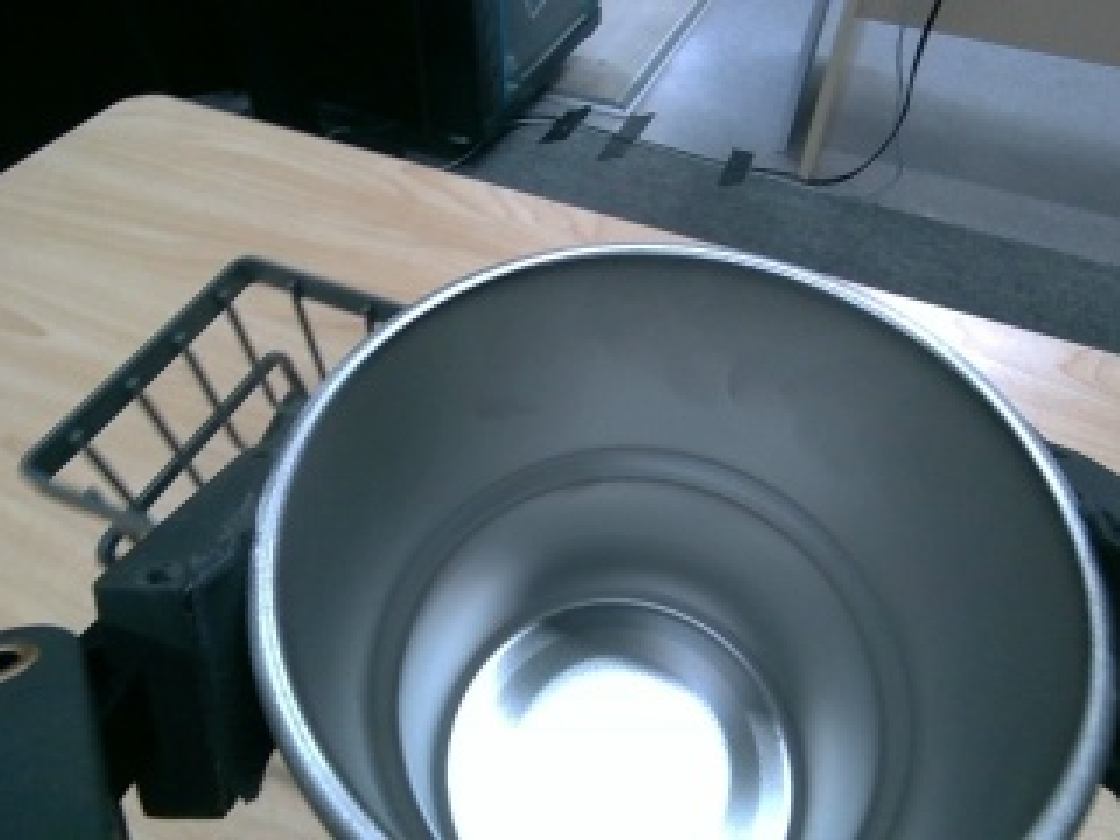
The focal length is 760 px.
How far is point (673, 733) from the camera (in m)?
0.110
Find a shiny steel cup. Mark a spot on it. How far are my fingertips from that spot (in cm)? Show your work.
Where the fingertips would meet: at (646, 463), depth: about 11.2 cm
Shiny steel cup: at (677, 593), depth: about 11.7 cm
Forward = object depth - fingertip depth = 11.7 - 11.2 = 0.5 cm
Right of the fingertips: about 0.5 cm
Down from the fingertips: about 2.0 cm
Distance = sqrt(forward^2 + right^2 + down^2) = sqrt(0.5^2 + 0.5^2 + 2.0^2) = 2.1 cm
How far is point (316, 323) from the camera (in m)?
0.370
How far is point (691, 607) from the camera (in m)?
0.117
